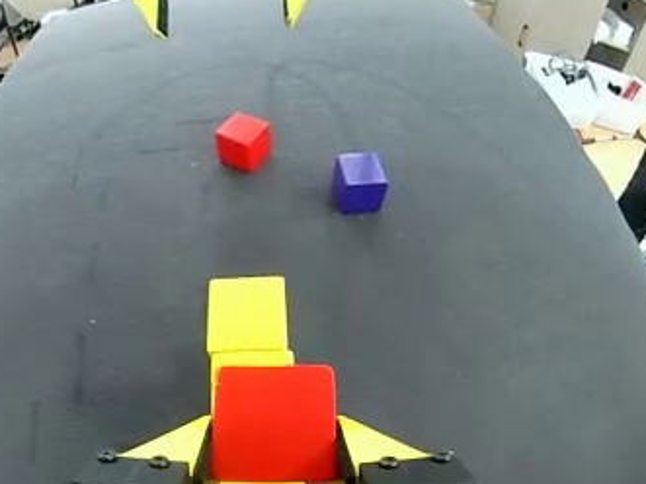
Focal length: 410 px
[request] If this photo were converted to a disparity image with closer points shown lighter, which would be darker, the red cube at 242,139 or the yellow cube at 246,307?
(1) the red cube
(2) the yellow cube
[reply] 1
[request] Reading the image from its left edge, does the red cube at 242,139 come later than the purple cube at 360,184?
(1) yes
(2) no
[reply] 2
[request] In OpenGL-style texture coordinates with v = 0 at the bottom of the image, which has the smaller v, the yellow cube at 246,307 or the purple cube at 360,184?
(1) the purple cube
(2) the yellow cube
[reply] 2
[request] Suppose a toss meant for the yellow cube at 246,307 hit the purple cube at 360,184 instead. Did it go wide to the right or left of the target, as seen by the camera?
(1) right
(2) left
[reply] 1
